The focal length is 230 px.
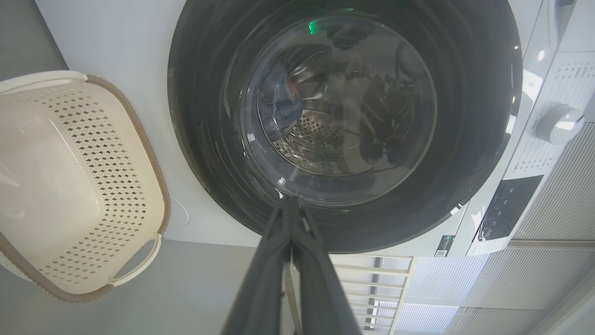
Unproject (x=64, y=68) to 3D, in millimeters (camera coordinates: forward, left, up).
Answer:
(366, 398, 160)

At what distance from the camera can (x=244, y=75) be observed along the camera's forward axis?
324 mm

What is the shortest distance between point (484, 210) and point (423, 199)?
0.129 metres

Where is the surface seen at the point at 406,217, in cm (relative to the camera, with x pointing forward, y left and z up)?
(36.0, -17.5, -8.8)

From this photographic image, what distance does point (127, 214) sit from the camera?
1.407 feet

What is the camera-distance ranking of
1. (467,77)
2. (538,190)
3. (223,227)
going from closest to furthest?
(467,77) < (538,190) < (223,227)

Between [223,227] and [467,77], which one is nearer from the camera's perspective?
[467,77]

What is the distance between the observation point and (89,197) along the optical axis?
0.416 metres

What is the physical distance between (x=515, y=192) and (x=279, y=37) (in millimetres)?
431

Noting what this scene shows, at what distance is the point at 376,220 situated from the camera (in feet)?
1.238

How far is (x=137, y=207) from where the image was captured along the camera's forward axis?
43.0cm

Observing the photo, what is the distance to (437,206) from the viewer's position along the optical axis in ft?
1.096

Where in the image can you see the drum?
(320, 134)

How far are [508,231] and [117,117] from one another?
0.702 m

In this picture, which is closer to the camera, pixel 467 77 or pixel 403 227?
pixel 467 77

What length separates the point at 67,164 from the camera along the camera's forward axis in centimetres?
38.1

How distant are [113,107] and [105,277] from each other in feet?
0.848

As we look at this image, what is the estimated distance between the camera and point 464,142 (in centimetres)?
28.6
